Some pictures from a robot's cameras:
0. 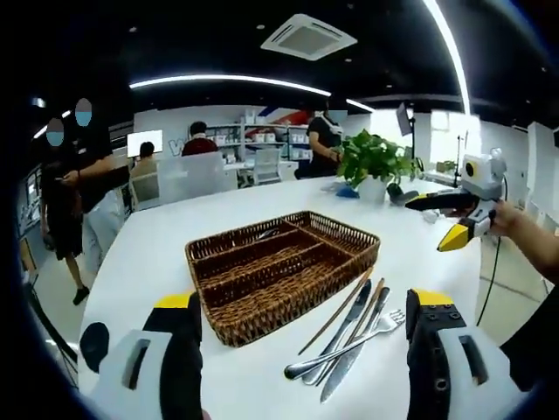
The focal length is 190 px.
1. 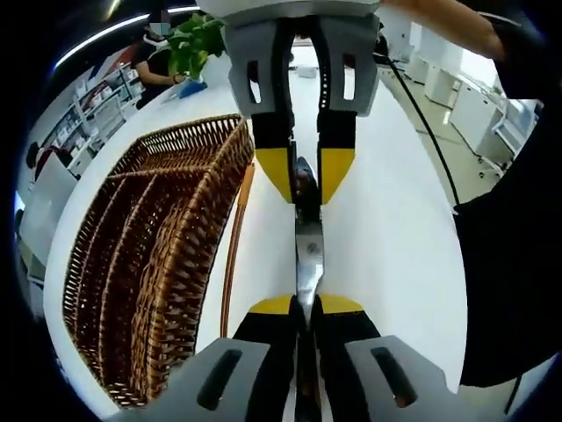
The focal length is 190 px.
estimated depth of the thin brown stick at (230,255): 152mm
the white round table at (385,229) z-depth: 158mm
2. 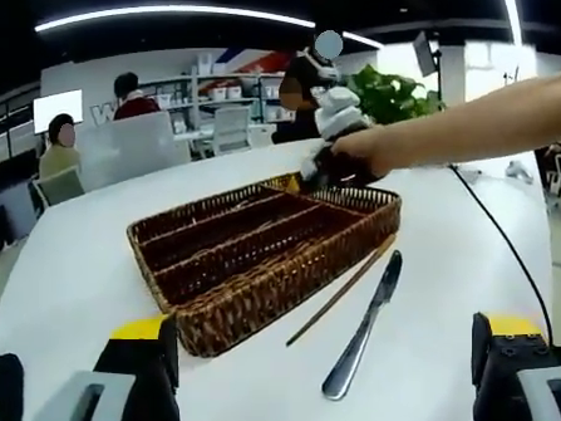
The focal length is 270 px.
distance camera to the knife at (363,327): 213mm
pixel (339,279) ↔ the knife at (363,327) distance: 76mm
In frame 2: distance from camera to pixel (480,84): 3494mm
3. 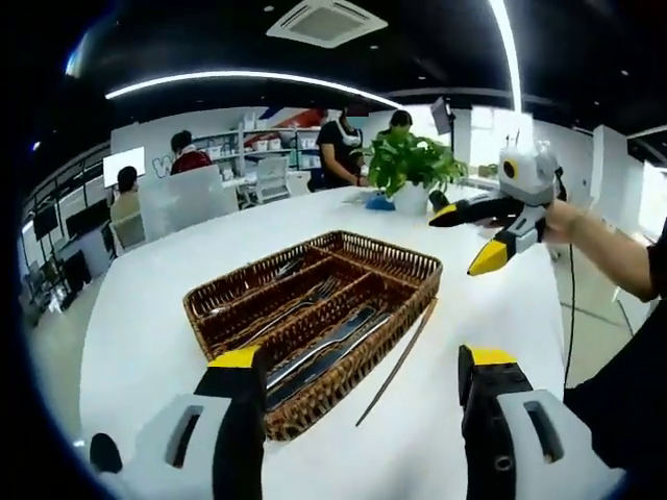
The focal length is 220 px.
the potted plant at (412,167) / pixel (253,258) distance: 532mm
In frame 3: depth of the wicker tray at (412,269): 382mm
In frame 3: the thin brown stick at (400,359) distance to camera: 235mm
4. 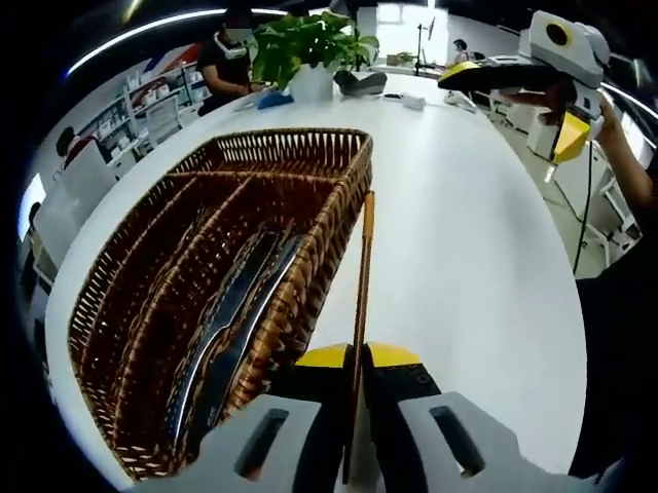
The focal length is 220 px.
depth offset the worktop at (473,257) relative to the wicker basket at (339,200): 26mm
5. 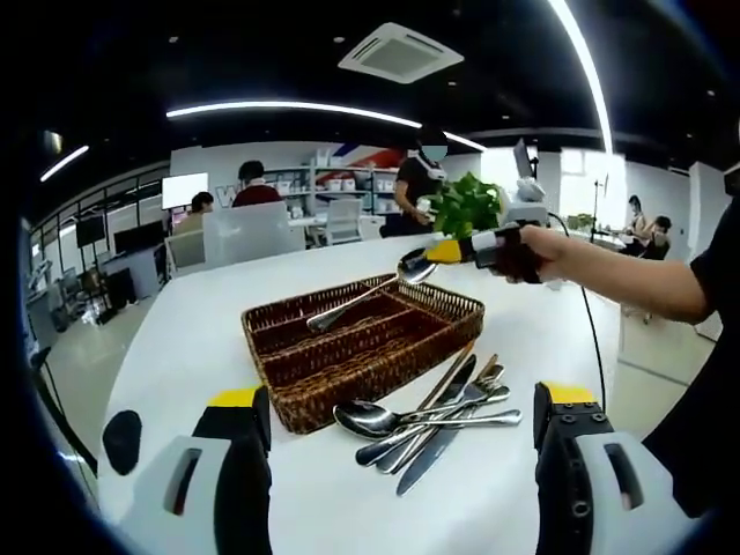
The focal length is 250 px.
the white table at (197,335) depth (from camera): 359mm
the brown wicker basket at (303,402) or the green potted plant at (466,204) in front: the brown wicker basket
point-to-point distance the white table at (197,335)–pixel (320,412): 346mm
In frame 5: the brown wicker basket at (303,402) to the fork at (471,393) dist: 183mm
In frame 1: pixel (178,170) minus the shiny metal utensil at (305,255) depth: 22mm
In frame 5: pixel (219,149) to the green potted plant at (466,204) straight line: 5044mm
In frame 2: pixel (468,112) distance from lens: 235mm
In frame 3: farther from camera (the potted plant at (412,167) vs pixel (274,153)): pixel (274,153)
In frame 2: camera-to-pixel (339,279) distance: 284mm
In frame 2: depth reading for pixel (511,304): 184mm
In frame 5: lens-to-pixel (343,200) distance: 2583mm
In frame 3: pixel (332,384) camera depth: 167mm
